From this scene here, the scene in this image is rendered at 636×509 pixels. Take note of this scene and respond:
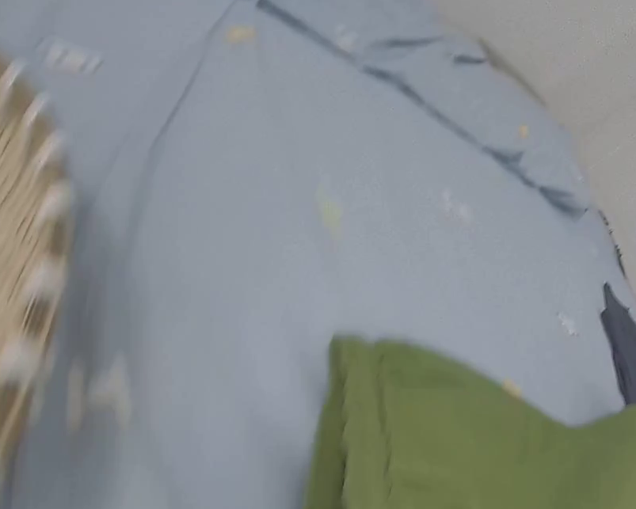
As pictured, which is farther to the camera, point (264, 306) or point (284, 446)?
point (264, 306)

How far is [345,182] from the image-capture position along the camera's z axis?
1.242 feet

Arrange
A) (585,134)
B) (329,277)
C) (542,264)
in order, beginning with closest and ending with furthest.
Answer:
(329,277) < (542,264) < (585,134)

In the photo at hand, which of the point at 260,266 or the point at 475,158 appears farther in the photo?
the point at 475,158

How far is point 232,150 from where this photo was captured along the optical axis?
1.061 feet

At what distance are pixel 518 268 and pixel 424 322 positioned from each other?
0.239 meters

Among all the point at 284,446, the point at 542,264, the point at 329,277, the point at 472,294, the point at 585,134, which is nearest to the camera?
the point at 284,446

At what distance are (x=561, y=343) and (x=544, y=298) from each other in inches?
2.74

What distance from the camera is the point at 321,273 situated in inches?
11.50

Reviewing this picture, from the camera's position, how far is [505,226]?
54.3 cm

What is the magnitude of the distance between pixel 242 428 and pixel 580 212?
2.947 ft

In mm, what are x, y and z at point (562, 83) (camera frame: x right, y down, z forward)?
(946, -791, 1561)

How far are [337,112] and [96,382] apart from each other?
35.4 centimetres

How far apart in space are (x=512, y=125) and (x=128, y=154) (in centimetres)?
65.3

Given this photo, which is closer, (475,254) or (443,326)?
(443,326)

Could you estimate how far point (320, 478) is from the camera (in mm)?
175

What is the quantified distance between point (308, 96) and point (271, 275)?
242 mm

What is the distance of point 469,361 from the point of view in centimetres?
31.9

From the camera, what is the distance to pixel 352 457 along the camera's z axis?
0.178 metres

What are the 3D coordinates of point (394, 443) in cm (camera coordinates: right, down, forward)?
(3.8, 10.0, 20.3)

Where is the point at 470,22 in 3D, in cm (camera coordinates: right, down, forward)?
(49.1, -90.0, 146.7)

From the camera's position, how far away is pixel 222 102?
354 mm

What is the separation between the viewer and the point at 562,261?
2.036 feet
